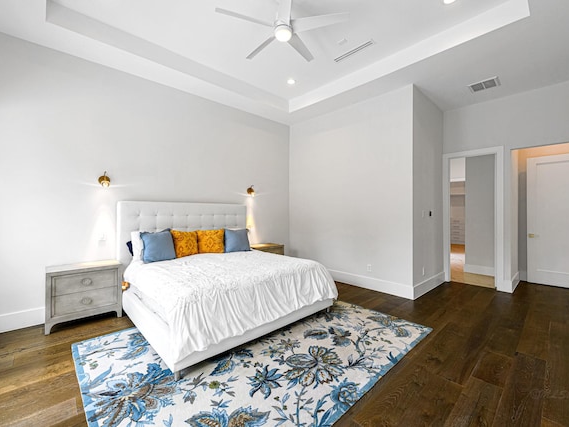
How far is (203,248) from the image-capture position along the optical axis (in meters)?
3.97

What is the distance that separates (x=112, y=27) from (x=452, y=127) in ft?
17.4

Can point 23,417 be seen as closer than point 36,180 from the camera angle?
Yes

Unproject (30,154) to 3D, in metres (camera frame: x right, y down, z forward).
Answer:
(-2.84, -0.66, 3.15)

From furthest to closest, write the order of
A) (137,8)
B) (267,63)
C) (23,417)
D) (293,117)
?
(293,117)
(267,63)
(137,8)
(23,417)

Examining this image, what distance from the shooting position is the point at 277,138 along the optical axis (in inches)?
224

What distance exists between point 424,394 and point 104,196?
408 centimetres

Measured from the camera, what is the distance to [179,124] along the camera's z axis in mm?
4299

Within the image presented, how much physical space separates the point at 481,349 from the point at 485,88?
3.69 meters

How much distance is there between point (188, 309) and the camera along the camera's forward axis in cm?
215

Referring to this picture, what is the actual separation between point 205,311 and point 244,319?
1.28 ft

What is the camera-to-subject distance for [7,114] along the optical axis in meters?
3.04

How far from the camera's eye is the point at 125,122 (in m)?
3.80

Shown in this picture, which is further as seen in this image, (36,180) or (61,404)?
(36,180)

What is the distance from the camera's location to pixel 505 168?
425 cm

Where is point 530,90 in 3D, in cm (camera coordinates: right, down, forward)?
(379, -189, 402)

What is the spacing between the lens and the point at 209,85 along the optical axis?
13.4 ft

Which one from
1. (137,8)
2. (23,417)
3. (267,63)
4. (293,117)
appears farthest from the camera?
(293,117)

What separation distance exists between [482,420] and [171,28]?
14.8 ft

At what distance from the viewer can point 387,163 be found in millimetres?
4212

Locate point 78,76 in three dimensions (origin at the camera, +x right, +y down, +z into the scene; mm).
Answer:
(-2538, -1692, 3444)

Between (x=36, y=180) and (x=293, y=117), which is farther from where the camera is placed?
(x=293, y=117)

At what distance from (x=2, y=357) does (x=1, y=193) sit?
65.0 inches
